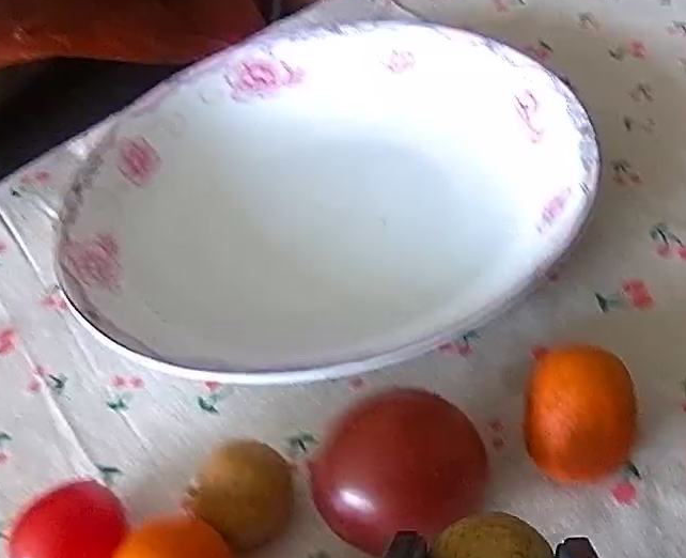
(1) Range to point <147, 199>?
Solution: roughly 11.2 in
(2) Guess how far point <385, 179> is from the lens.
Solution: roughly 11.2 in
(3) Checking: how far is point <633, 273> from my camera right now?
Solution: roughly 9.5 in
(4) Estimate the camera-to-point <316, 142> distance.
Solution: roughly 11.9 in
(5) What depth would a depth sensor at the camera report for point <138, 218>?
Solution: roughly 10.9 in
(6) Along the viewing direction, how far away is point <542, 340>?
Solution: roughly 9.0 in
